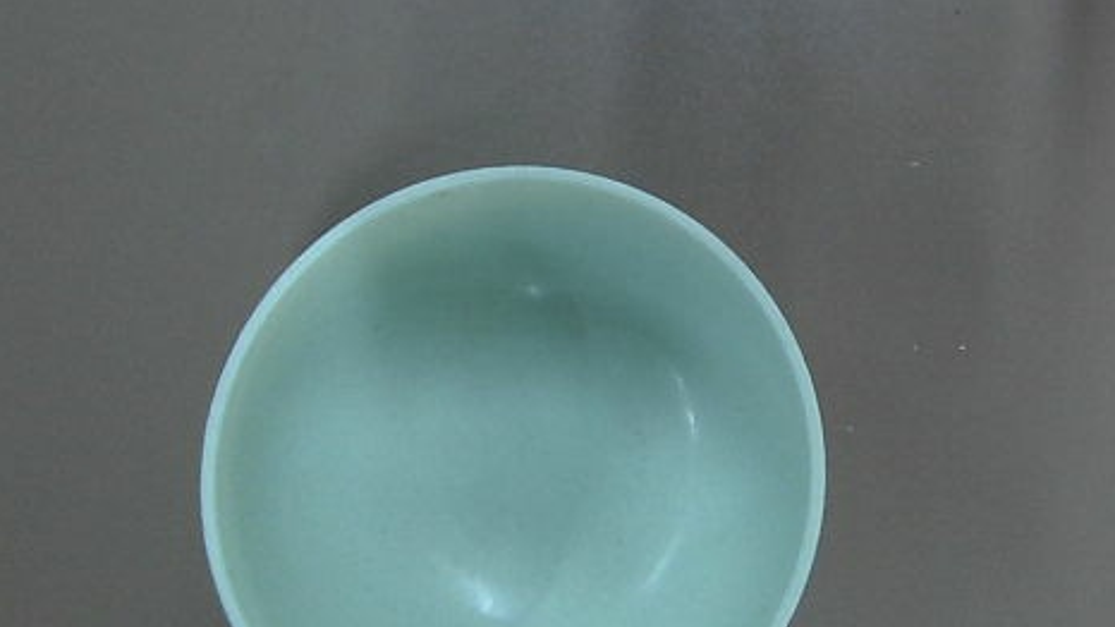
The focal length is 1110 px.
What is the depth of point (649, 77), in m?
0.312
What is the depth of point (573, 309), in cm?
29.4
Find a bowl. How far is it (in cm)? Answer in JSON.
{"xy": [515, 453], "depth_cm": 29.2}
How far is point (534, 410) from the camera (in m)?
0.294
